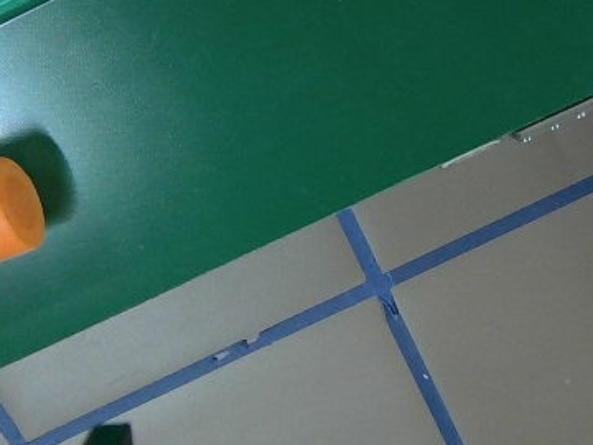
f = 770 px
### Any idea how far the surface at x=307, y=78 is from the surface at x=132, y=89? Give it in cm.
8.2 cm

### Which of the two, the surface at x=501, y=213 or the surface at x=331, y=63, is further from the camera?
The surface at x=501, y=213

### Distance, the surface at x=331, y=63 to the surface at x=424, y=27? Give it in cm.
4.6 cm

### Could you estimate how far the surface at x=450, y=368 is from the camera? Give it in cm.
48.4 cm

### What's the depth of the surface at x=91, y=5 in this frame? Give it in cm.
34.5 cm

### Tell me how far it is between the surface at x=501, y=213 and the surface at x=450, y=368. Give it in cm.
10.3 cm

### Say the depth of the surface at x=307, y=78. Give it in cm.
35.5 cm

### Please report the distance between the lens and the surface at x=132, y=89. Give it in cm.
35.7 cm

